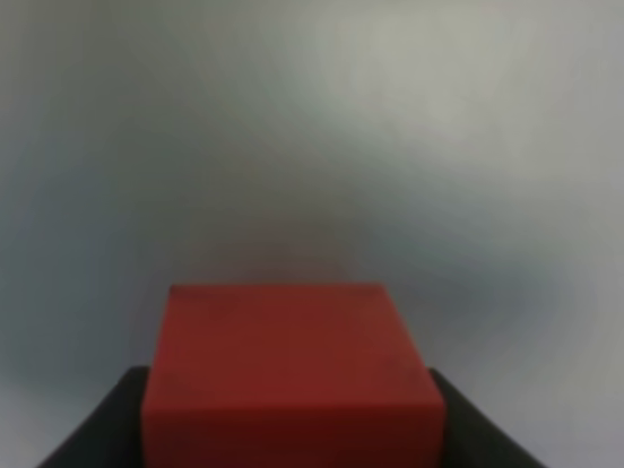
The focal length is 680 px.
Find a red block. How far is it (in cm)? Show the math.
Location: (286, 388)
Endpoints: (147, 388), (435, 388)
Size in pixels = 435 - 147 = 288 px
Physical size ~ 4.1 cm
Distance from the camera = focal length * physical size / size in pixels = 680 * 4.1 / 288 = 9.7 cm
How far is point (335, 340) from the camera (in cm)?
10.9
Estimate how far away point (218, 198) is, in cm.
13.9
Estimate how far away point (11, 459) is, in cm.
16.0
